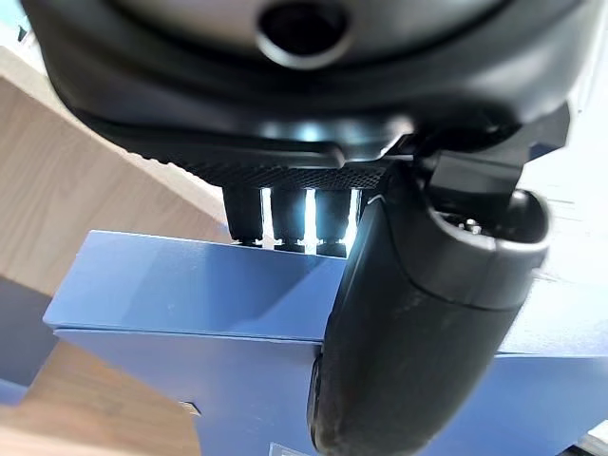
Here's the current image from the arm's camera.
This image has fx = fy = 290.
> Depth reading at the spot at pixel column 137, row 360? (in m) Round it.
Depth: 0.10 metres.
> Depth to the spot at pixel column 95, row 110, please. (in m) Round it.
The depth is 0.05 metres.
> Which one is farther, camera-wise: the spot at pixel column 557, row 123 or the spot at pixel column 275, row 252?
I think the spot at pixel column 275, row 252.
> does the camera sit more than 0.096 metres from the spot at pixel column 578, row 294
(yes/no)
yes
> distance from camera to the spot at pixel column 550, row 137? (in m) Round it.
About 0.05 metres.
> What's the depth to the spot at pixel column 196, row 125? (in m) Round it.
The depth is 0.06 metres.
